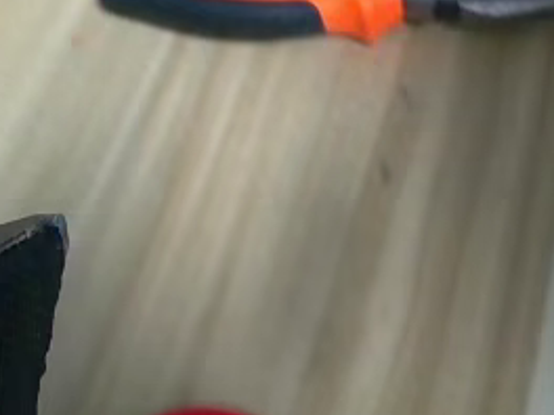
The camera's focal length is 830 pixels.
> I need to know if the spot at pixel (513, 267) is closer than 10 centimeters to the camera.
No.
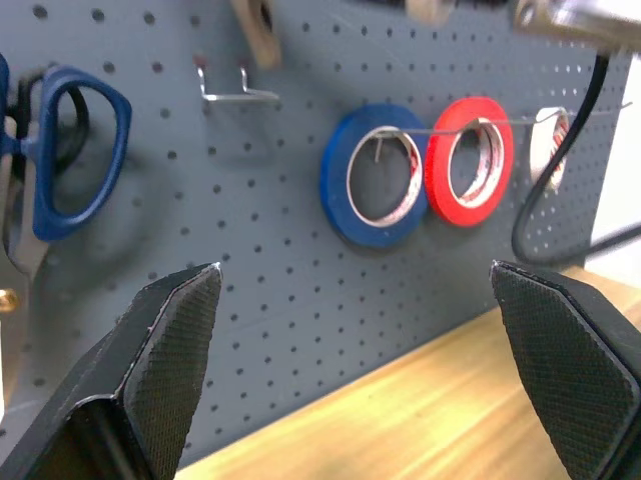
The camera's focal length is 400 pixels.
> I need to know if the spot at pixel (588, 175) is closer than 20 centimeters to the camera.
No.
